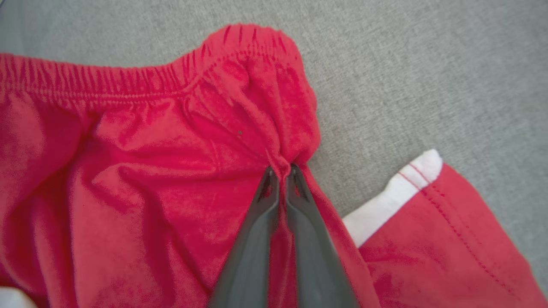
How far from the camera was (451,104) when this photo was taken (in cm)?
10.1

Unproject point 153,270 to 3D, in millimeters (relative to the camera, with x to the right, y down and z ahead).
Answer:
(-56, 55, 98)

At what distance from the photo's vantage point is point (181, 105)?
10.8 cm

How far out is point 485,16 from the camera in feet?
0.345

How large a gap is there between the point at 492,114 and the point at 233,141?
128mm

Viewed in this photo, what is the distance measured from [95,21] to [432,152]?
0.205m

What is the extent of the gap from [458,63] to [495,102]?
0.085 ft

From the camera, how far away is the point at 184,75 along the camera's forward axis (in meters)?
0.106

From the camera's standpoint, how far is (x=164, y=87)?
0.355 ft

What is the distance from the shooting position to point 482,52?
0.103 meters

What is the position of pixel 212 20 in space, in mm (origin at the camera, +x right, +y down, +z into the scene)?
(-34, -73, 116)

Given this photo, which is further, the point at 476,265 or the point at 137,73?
the point at 137,73

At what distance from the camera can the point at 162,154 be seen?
4.16 inches

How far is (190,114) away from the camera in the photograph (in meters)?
0.106

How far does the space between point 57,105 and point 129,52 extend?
47mm

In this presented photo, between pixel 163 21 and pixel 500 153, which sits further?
pixel 163 21

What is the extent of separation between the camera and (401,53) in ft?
0.344

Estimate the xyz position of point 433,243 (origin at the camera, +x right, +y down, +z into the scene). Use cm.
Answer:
(6.9, 3.9, 8.9)

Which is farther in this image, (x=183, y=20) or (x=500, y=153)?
(x=183, y=20)

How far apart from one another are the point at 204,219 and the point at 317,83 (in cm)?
8.7

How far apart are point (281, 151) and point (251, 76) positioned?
0.116 feet
